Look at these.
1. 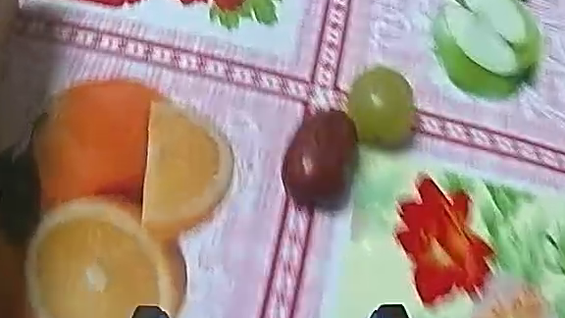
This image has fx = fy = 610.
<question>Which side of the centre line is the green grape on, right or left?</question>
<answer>right</answer>
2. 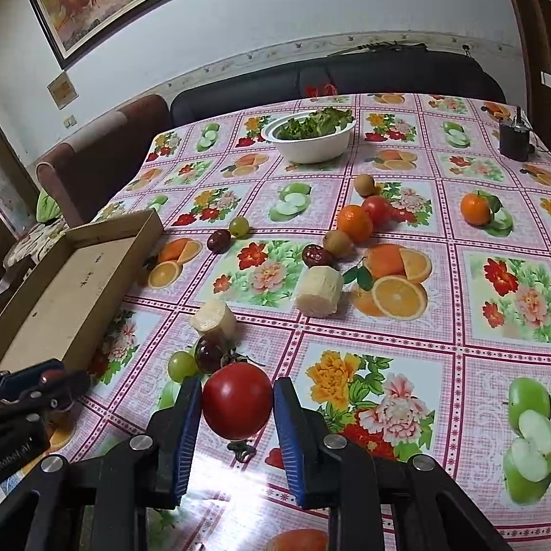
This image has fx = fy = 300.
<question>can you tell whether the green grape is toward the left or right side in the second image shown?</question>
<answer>left</answer>
